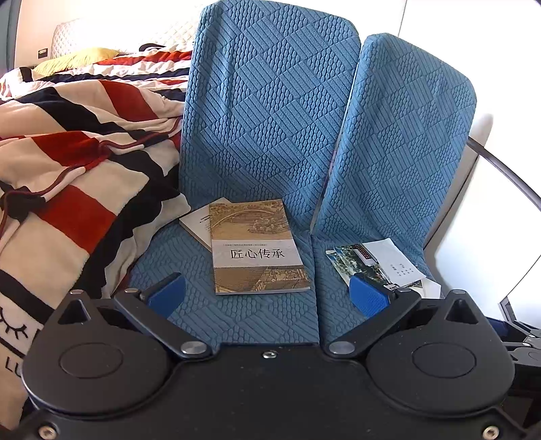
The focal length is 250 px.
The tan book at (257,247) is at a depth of 55.3 centimetres.
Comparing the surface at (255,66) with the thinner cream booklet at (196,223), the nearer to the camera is the surface at (255,66).
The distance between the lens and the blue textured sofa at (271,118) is 53.4 centimetres.
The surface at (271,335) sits 40.0 centimetres from the camera.
